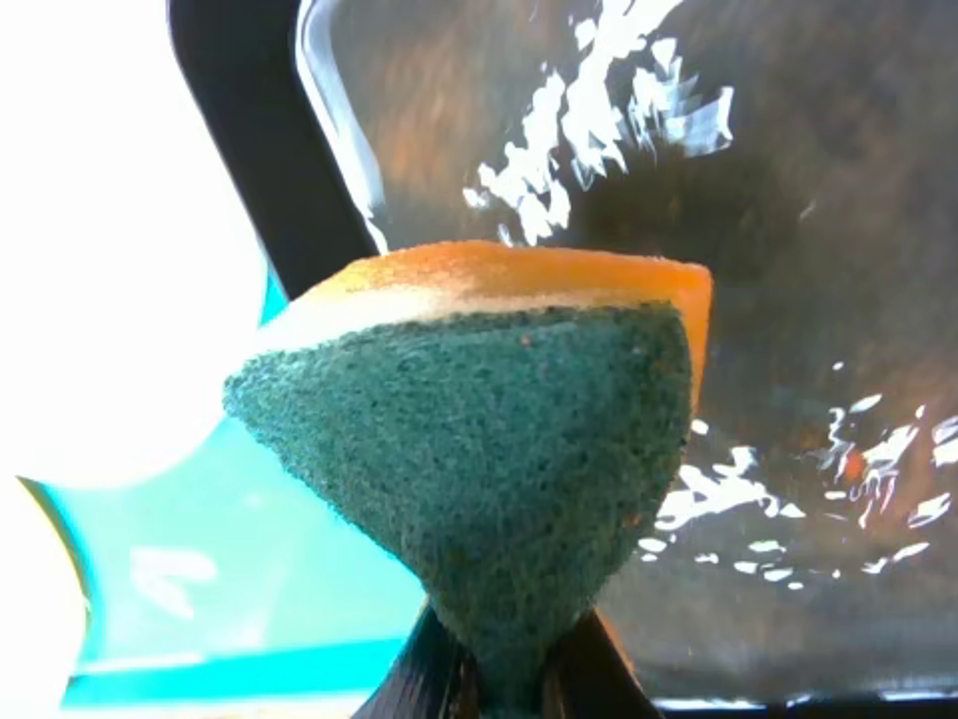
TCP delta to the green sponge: 0.2 cm to the left, 3.7 cm up, 1.5 cm back
